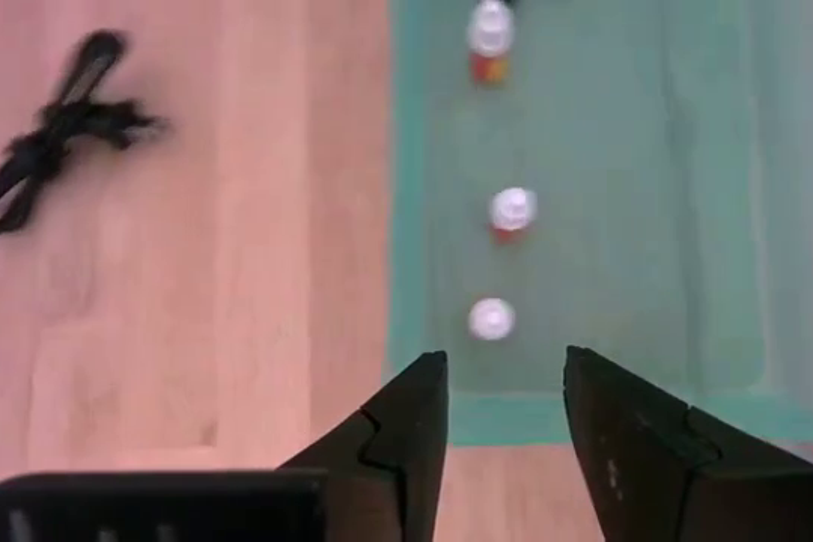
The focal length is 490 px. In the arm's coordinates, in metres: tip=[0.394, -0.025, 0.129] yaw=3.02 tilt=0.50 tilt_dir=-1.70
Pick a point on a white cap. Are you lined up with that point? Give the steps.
White cap: pixel (491, 313)
Spot straight below the gripper: (476, 355)
Error right in the image: about 0.007 m
Error up in the image: about 0.020 m
Image right, in the arm's axes = (cos(yaw), sin(yaw)) = (cos(3.02), sin(3.02)) = (-0.993, 0.121)
Image up, in the arm's axes = (-sin(yaw), cos(yaw)) = (-0.121, -0.993)
Move = error right * image right + error up * image up = 0.007 * (-0.993, 0.121) + 0.020 * (-0.121, -0.993) = (-0.009, -0.019) m
New position = tip + move = (0.394, -0.025) + (-0.009, -0.019) = (0.385, -0.044) m
Distance to move = sqrt((-0.009)^2 + (-0.019)^2) = 0.021 m
Lined up (within 0.02 m)? 0.021 >= 0.02, so no
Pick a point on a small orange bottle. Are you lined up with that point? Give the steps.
Small orange bottle: pixel (491, 24)
Spot straight below the gripper: (476, 355)
Error right in the image: about 0.007 m
Error up in the image: about 0.160 m
Image right, in the arm's axes = (cos(yaw), sin(yaw)) = (cos(3.02), sin(3.02)) = (-0.993, 0.121)
Image up, in the arm's axes = (-sin(yaw), cos(yaw)) = (-0.121, -0.993)
Move = error right * image right + error up * image up = 0.007 * (-0.993, 0.121) + 0.160 * (-0.121, -0.993) = (-0.026, -0.158) m
New position = tip + move = (0.394, -0.025) + (-0.026, -0.158) = (0.368, -0.183) m
Distance to move = sqrt((-0.026)^2 + (-0.158)^2) = 0.160 m
Lined up (within 0.02 m)? 0.160 >= 0.02, so no
